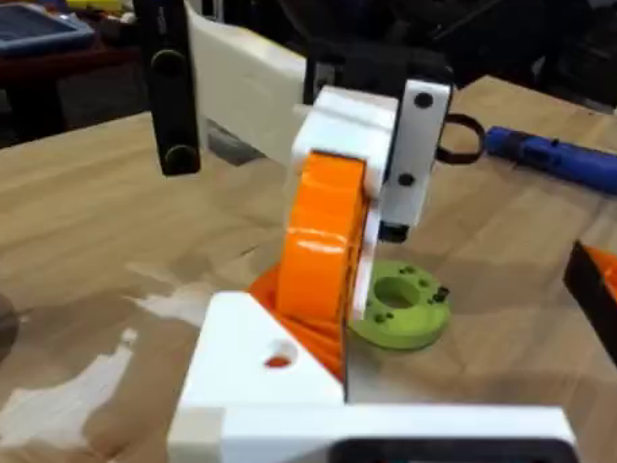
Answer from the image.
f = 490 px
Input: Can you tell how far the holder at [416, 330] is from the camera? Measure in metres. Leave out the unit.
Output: 0.362
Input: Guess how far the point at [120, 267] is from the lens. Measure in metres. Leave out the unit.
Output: 0.422
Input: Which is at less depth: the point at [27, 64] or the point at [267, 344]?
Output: point at [267, 344]
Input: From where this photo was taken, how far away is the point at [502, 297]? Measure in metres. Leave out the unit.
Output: 0.425
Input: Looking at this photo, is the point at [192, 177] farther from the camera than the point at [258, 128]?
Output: Yes.
